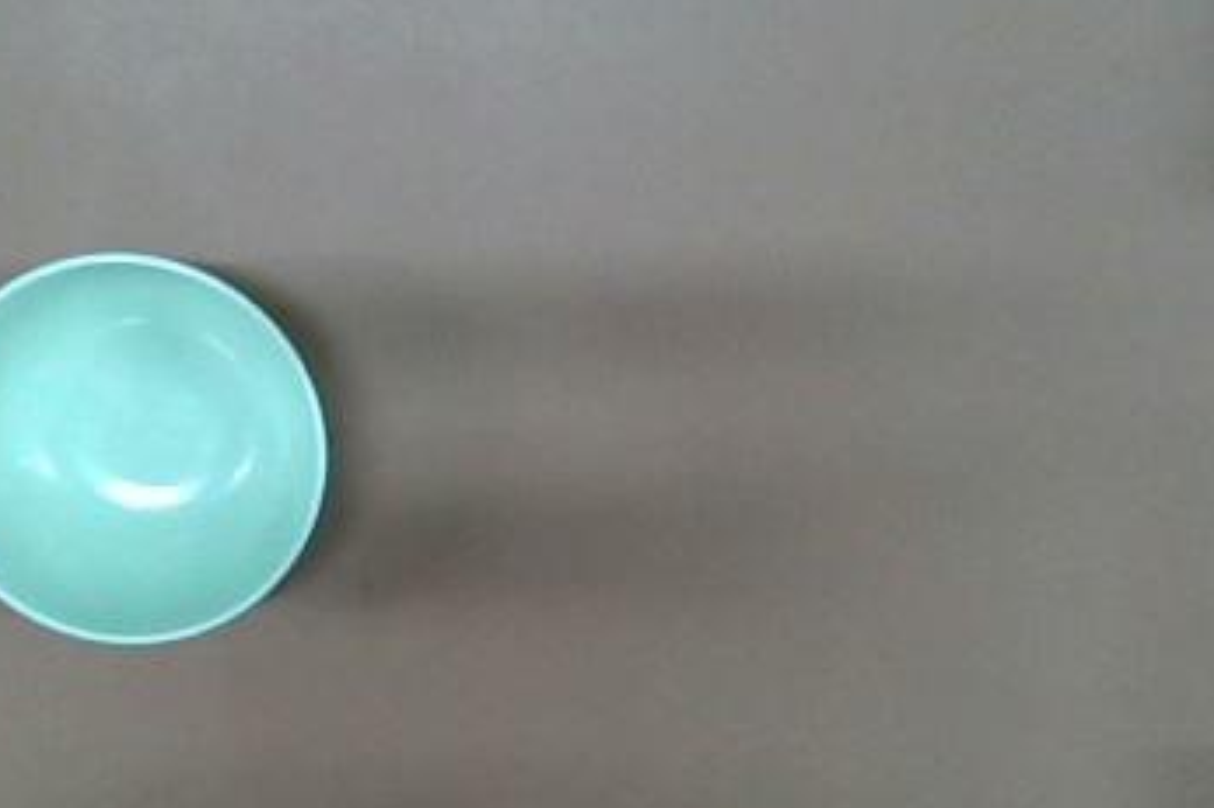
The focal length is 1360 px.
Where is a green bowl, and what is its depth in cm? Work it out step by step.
Location: (117, 421)
Edges: (124, 257), (124, 641)
Apparent span = 641 - 257 = 384 px
True span ≈ 13.3 cm
Distance from the camera = focal length × true span / apparent span = 1360 × 13.3 / 384 = 47.1 cm
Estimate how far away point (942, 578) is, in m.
0.508
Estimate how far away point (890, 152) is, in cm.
47.6
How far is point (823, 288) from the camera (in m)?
0.487
